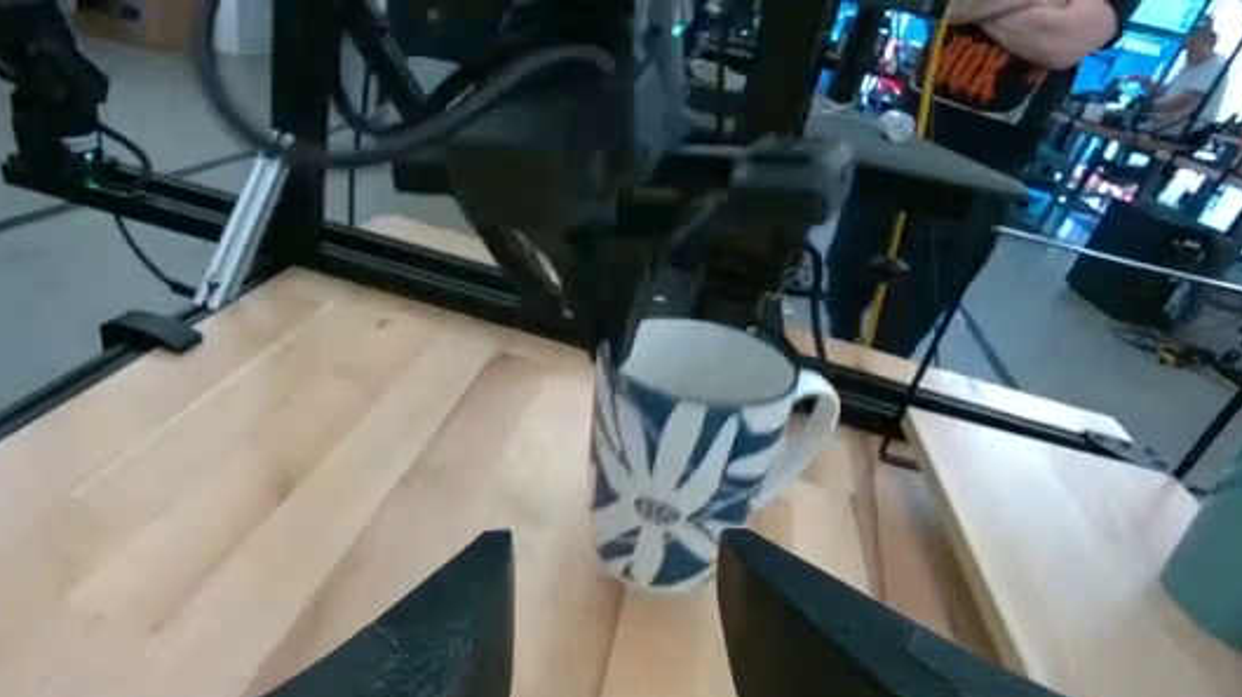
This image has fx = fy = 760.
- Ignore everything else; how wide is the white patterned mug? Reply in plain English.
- Best guess: 122 mm.
